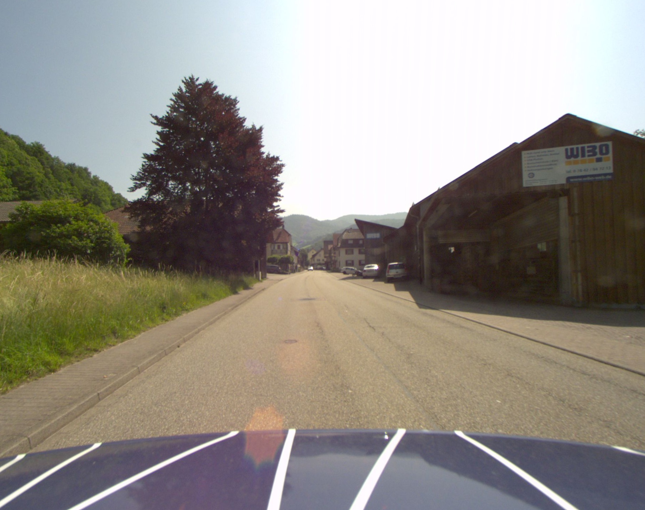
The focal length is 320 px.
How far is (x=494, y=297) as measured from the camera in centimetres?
1989

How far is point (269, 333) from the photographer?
7911 mm

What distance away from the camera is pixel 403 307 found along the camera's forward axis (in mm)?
12820

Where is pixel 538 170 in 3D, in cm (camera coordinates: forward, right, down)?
(1440, 874, -342)

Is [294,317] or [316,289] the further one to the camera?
[316,289]

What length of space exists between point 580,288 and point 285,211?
17513 millimetres

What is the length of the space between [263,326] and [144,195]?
50.7ft

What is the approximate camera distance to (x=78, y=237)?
2058 centimetres

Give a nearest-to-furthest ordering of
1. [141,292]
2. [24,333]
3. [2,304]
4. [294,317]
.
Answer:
[24,333], [2,304], [141,292], [294,317]

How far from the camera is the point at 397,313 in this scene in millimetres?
11071

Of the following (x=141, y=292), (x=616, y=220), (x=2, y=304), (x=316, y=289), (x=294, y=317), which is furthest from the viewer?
(x=316, y=289)

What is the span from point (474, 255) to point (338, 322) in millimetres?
35768

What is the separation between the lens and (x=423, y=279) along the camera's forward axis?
24127 millimetres

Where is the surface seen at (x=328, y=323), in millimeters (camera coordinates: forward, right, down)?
(9067, 102, 1935)

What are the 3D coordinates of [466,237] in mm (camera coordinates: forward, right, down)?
(23406, 9650, -1181)

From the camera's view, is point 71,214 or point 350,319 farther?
point 71,214

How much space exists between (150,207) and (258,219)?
702 centimetres

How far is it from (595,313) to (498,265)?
9.94 m

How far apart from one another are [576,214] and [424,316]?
8.42 metres

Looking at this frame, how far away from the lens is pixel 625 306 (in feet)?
44.8

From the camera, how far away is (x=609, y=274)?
13761mm

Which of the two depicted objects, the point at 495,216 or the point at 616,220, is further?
the point at 495,216

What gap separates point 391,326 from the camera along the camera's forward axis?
28.5 ft
